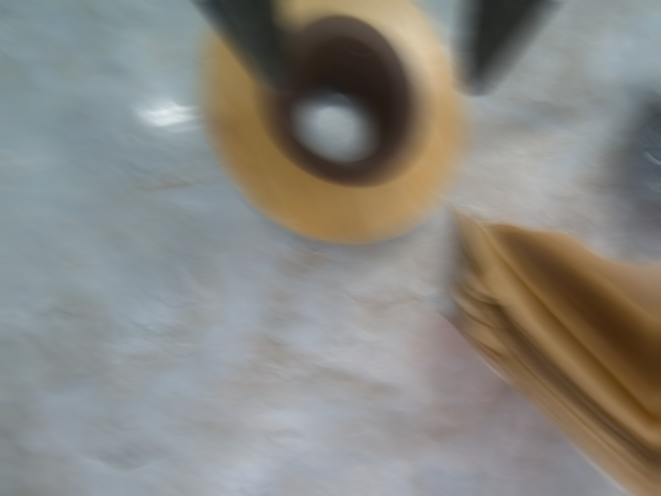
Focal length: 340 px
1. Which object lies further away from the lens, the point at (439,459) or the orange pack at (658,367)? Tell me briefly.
The point at (439,459) is further away.
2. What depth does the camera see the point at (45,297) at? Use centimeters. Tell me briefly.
Around 14.1 centimetres.
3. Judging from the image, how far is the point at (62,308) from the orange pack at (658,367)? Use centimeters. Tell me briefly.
My estimate is 21.5 centimetres.
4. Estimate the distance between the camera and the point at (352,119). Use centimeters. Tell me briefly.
The depth is 15.8 centimetres.
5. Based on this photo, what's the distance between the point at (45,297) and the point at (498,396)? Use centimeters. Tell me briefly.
20.2 centimetres or so.
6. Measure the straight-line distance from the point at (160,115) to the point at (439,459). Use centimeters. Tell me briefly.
About 19.1 centimetres apart.
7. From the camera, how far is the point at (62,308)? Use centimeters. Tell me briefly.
Close to 14.2 centimetres.
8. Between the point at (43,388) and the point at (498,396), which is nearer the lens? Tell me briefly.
Should be the point at (43,388).
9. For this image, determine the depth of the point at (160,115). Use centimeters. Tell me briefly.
Looks like 14.7 centimetres.
